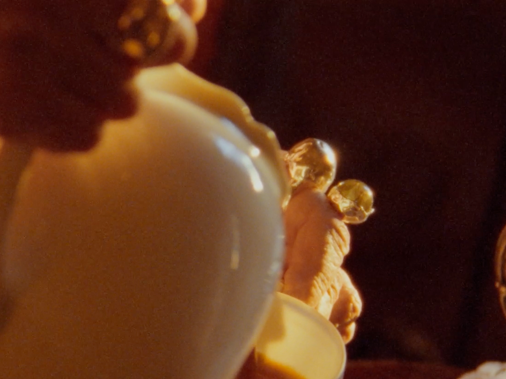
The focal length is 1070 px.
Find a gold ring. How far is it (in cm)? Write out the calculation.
Pixel: (311, 165)
Edge pixels: (289, 176), (334, 153)
Apparent size = √((334 − 289)² + (176 − 153)²) = 51 px
Actual size ≈ 3.1 cm
Distance = focal length × actual size ÷ apparent size = 1070 × 3.1 ÷ 51 = 65.0 cm
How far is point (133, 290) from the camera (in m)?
0.398
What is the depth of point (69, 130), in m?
0.392
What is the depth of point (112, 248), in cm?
39.7
